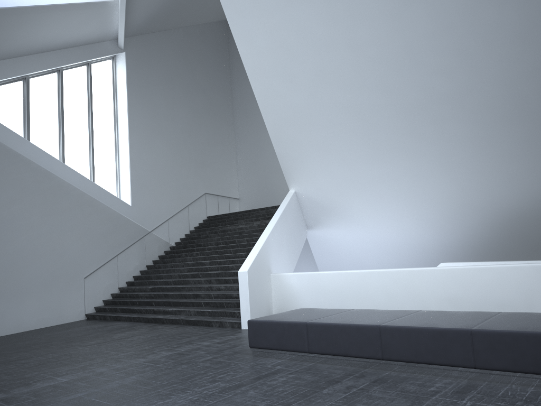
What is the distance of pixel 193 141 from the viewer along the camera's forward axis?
21.4 m

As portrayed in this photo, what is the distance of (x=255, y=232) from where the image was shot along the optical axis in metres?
17.0

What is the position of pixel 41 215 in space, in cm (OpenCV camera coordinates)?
(-659, 36, 1349)

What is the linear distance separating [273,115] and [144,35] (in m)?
8.65

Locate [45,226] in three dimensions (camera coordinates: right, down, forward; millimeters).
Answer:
(-6521, 680, 13560)

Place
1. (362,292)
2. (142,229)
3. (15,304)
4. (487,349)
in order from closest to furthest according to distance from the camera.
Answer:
1. (487,349)
2. (362,292)
3. (15,304)
4. (142,229)

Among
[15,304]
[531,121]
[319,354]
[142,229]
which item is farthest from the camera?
[142,229]

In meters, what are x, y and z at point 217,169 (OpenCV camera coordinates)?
(-2.63, -1.63, 23.17)

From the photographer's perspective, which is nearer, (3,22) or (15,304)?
(3,22)

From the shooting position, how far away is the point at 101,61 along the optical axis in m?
17.3

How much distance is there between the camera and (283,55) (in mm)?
11374

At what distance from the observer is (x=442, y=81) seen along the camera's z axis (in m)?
9.65

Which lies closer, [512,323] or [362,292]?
[512,323]

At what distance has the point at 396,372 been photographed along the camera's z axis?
5839 mm

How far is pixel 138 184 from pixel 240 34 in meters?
8.11

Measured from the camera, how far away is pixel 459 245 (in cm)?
1368

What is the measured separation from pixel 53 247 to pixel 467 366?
39.5 ft

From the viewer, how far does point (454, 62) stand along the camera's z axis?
918 centimetres

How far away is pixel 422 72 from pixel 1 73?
36.1 feet

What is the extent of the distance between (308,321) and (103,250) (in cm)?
1064

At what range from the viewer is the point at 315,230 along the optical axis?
57.6 ft

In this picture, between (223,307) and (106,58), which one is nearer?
(223,307)

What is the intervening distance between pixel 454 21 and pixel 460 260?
8.01 meters
